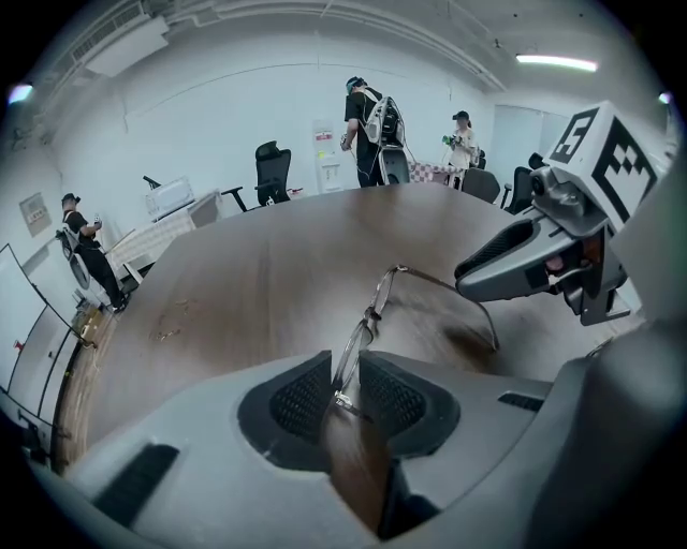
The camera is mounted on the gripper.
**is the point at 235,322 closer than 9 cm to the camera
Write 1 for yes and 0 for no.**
0

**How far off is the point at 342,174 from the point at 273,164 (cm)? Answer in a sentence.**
The point at 273,164 and the point at 342,174 sit about 90.7 cm from each other.

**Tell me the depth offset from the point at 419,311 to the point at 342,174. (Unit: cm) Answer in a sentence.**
Along the optical axis, the point at 342,174 is offset behind the point at 419,311 by 175.4 cm.

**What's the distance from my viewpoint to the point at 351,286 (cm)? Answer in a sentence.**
As far as I can tell, the point at 351,286 is 21.7 cm from the camera.

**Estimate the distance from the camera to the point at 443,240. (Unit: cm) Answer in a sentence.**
From the viewpoint of this photo, the point at 443,240 is 29.0 cm away.

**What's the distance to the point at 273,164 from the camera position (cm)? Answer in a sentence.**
As far as I can tell, the point at 273,164 is 140.3 cm from the camera.

